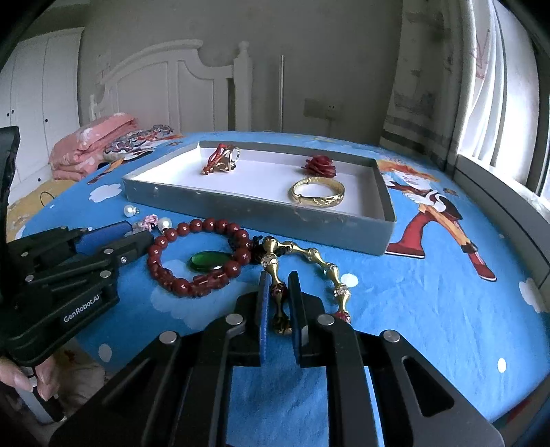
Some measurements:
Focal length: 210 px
Checking: how far is the spot at (153, 291) from my camera right now?
[A] 123 millimetres
[B] 76 millimetres
A
Depth to the spot at (410, 89), please.
[A] 489 millimetres
[B] 779 millimetres
A
How far off is the spot at (158, 210) from whoever took this picture?
[A] 206 millimetres
[B] 369 millimetres
[C] 660 millimetres
[D] 115 millimetres
A
